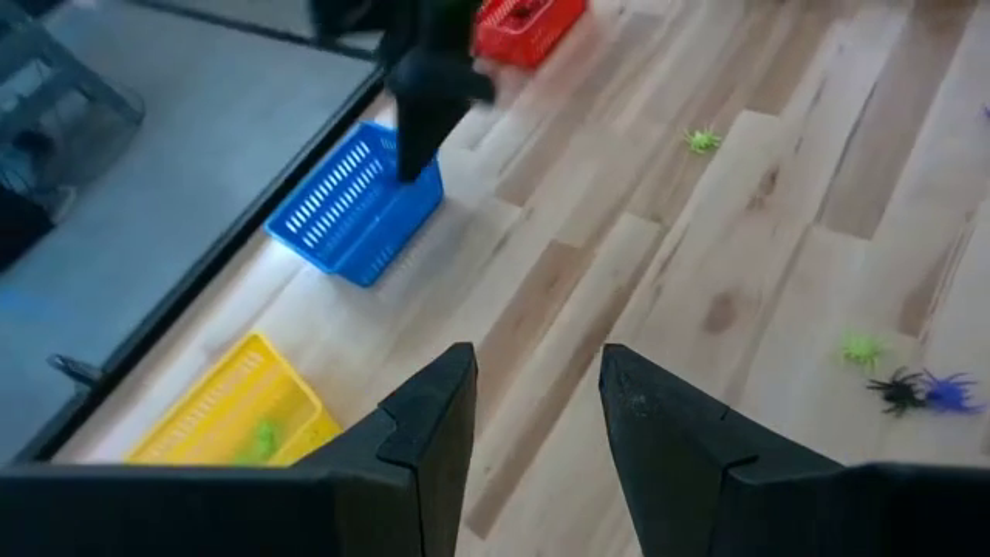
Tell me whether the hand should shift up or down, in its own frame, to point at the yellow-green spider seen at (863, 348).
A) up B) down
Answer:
B
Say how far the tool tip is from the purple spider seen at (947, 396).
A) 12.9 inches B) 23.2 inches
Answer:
A
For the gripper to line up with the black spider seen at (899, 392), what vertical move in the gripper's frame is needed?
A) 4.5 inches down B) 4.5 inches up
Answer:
A
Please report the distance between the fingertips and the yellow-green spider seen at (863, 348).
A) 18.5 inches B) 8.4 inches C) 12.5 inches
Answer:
C
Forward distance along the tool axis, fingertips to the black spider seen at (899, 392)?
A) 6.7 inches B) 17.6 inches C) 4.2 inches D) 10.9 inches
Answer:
A
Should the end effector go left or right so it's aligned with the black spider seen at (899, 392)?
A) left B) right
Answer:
B
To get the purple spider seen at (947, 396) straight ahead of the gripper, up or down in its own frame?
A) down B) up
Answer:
A
